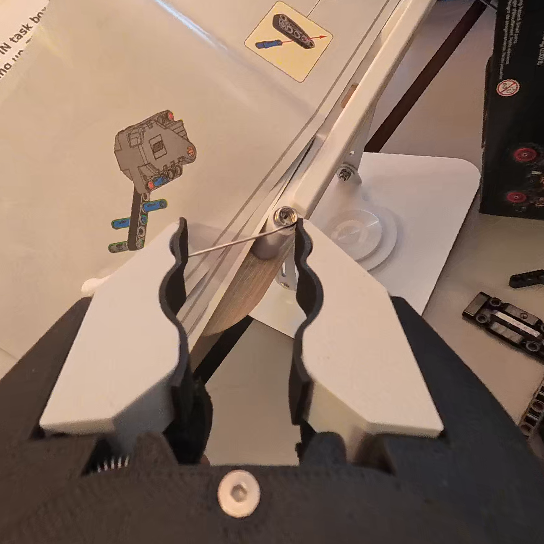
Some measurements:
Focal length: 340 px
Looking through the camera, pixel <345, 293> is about 9.5 cm away.
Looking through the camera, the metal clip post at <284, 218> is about 15.6 cm away.
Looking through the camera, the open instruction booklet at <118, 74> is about 13.8 cm away.
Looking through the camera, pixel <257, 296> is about 16.4 cm away.
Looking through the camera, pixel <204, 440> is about 30.5 cm away.
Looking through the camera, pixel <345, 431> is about 6.7 cm away.
